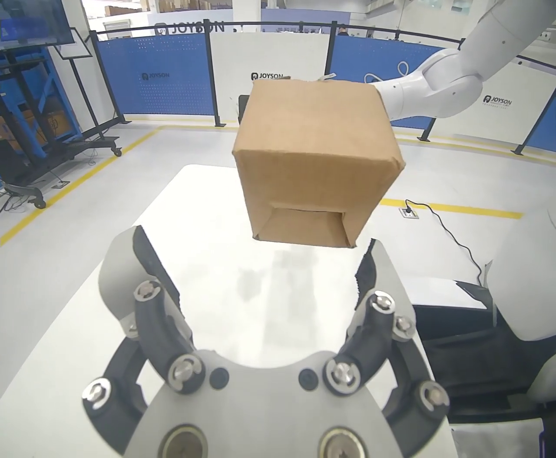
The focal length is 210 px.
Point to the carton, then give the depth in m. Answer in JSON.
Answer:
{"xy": [315, 161], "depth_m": 0.100}

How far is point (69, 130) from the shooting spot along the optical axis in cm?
226.8

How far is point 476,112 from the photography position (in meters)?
2.50

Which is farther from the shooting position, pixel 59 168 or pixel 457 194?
pixel 59 168

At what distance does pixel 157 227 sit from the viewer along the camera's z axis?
489 mm

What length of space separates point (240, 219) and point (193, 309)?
0.25m

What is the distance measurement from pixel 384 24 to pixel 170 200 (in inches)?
183.43

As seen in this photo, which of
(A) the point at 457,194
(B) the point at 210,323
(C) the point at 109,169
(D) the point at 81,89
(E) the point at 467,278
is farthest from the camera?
(D) the point at 81,89

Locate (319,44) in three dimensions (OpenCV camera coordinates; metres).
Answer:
(0.609, -2.155, 2.258)

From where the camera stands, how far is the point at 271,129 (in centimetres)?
10.6

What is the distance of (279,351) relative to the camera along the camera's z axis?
30.5 centimetres

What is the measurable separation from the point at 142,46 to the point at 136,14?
1.24 metres

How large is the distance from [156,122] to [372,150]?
3.85 metres

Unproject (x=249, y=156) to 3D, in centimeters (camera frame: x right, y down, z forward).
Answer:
(-0.8, -3.7, 10.1)

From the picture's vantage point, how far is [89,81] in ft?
8.06

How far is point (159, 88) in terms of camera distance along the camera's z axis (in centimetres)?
275.5

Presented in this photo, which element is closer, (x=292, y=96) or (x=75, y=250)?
(x=292, y=96)

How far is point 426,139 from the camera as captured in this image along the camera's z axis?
2.79 meters
